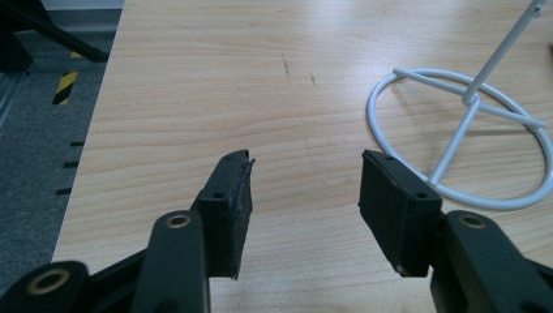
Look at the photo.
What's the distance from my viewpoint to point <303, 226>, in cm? around 16.2 centimetres
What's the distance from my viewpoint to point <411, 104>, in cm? around 23.1 centimetres
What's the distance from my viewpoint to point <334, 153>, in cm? around 19.5 centimetres
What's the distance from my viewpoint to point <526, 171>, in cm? around 19.7 centimetres
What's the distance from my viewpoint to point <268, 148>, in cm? around 19.3 centimetres
